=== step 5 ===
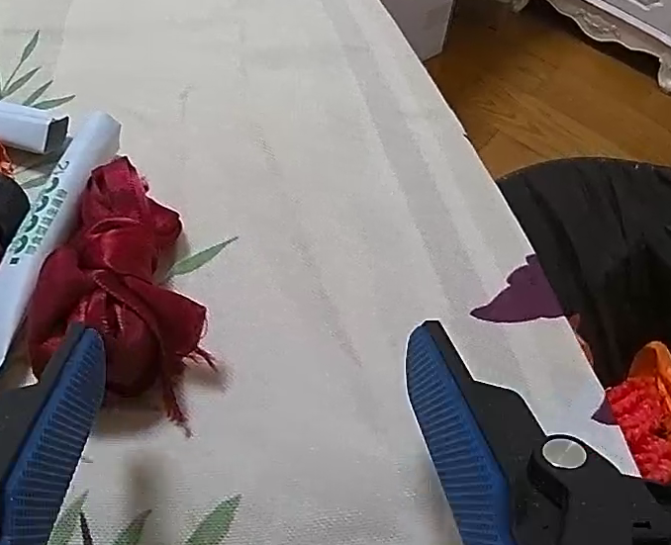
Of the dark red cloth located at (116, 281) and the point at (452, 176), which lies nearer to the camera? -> dark red cloth located at (116, 281)
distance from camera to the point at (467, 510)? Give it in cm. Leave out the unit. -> 8.8
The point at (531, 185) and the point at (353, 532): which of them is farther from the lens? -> point at (531, 185)
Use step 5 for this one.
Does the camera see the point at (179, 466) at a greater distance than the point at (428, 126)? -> nope
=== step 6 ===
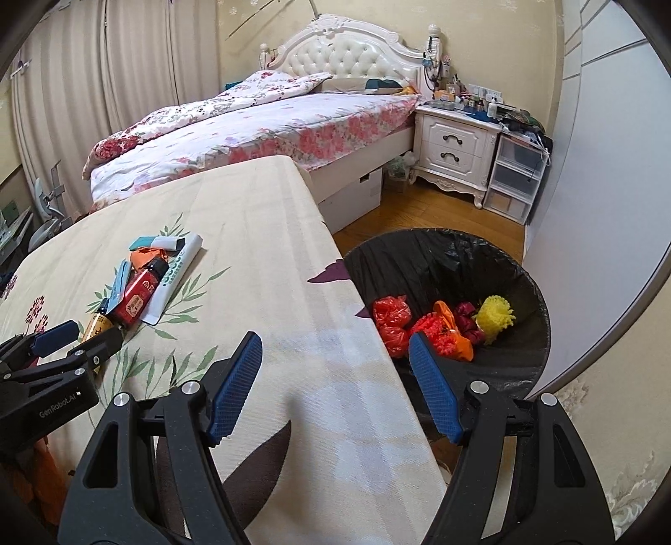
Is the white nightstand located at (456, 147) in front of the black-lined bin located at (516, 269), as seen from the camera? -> nope
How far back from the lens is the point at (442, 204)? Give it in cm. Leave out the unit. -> 147.3
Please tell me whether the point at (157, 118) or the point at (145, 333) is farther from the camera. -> point at (157, 118)
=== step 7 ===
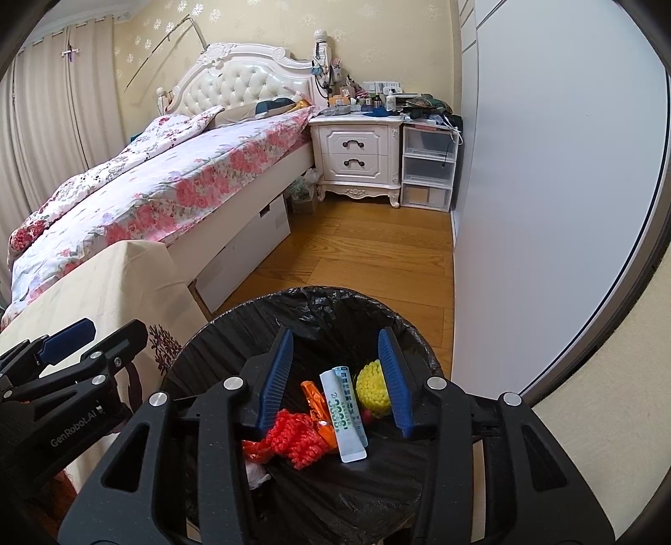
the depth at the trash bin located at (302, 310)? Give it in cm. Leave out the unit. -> 28.5
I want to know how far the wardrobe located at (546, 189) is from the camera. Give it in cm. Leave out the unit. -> 27.5
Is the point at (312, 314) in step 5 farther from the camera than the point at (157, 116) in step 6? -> nope
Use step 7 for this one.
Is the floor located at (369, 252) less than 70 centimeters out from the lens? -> nope
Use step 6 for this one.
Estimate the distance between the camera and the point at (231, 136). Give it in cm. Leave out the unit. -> 65.0
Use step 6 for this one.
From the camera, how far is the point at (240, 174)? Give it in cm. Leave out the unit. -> 35.5
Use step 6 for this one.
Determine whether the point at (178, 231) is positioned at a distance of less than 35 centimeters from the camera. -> yep
